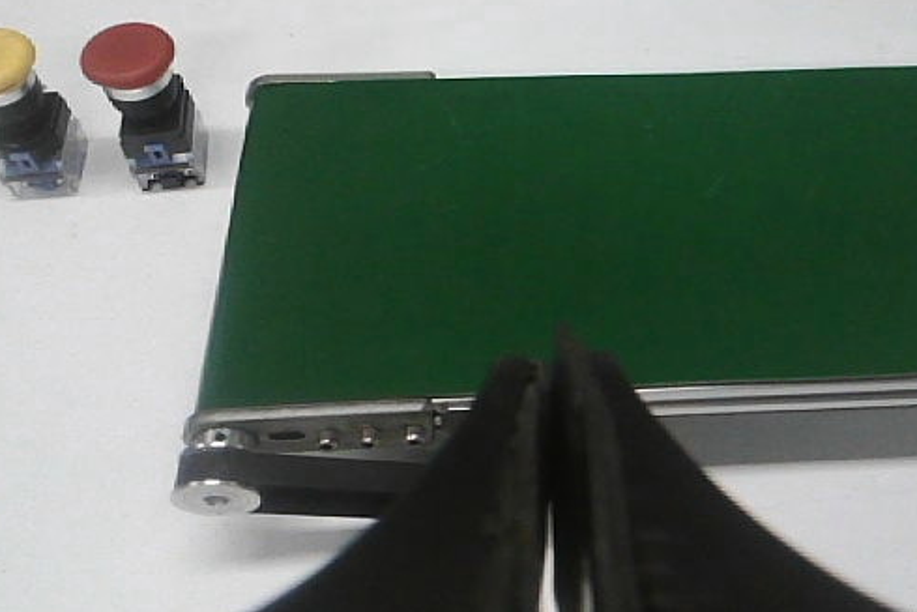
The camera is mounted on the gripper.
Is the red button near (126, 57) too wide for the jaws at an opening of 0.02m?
Yes
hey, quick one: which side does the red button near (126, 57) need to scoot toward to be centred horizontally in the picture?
Right
